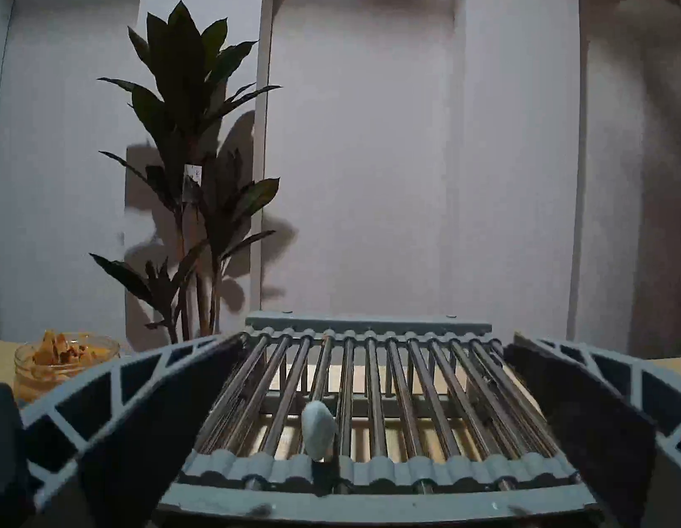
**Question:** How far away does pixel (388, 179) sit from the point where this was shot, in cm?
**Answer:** Pixel (388, 179) sits about 171.1 centimetres away.

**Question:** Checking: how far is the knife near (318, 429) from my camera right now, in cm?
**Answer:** Close to 14.2 centimetres.

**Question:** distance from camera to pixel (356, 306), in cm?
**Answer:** The camera is 179.4 centimetres from pixel (356, 306).

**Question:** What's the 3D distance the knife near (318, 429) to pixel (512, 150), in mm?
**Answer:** My estimate is 1605 millimetres.

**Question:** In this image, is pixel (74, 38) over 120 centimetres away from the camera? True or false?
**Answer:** true

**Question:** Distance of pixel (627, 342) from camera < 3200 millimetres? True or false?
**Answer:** true

